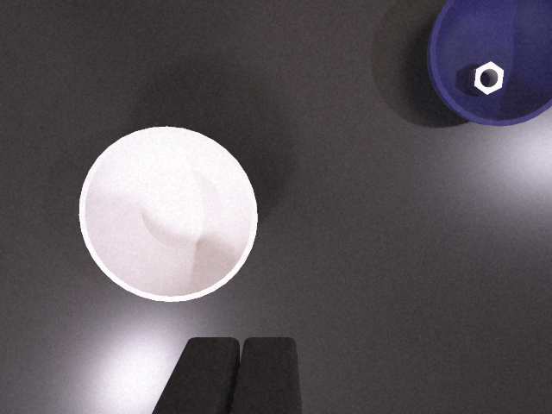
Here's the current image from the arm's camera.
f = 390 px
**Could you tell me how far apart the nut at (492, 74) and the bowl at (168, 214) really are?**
21.1 centimeters

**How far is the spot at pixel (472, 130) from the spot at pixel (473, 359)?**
15.2 centimeters

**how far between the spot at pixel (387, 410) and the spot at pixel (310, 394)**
5.4 centimeters

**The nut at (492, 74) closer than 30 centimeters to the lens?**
yes

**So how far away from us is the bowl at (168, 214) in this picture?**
24.1 centimeters

